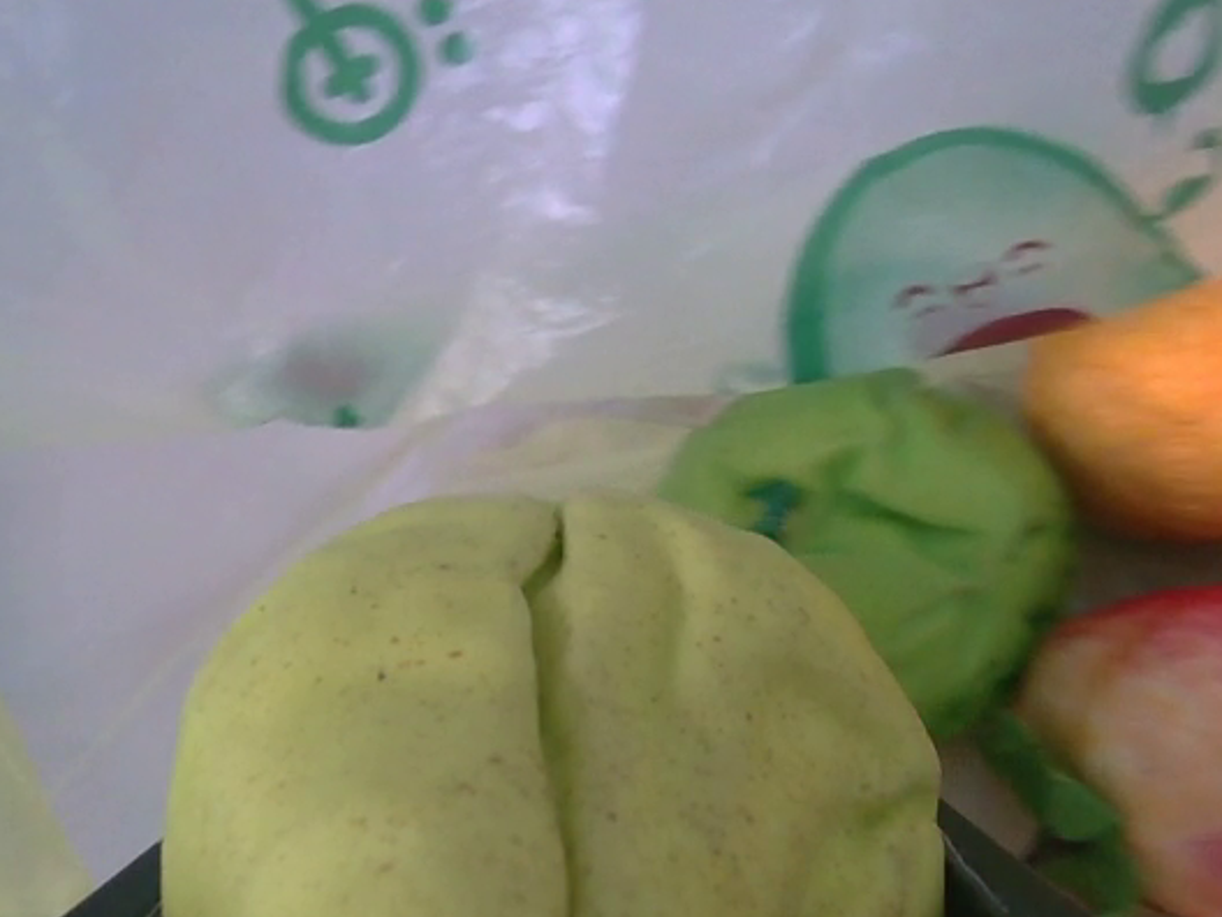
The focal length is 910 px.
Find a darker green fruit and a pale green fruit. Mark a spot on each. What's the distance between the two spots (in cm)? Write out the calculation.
Darker green fruit: at (882, 519), depth ≈ 14.6 cm
Pale green fruit: at (547, 788), depth ≈ 6.7 cm
Difference across the image ≈ 5.6 cm
Depth difference = 14.6 - 6.7 = 7.9 cm
Straight-line distance = √(difference across the image² + depth difference²) = √(5.6² + 7.9²) = 9.7 cm
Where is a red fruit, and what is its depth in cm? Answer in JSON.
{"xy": [1172, 719], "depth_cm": 12.3}
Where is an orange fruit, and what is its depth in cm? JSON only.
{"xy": [1172, 404], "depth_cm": 14.5}
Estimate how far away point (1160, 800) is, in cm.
12.3
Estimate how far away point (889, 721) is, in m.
0.080
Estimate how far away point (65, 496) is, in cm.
31.9
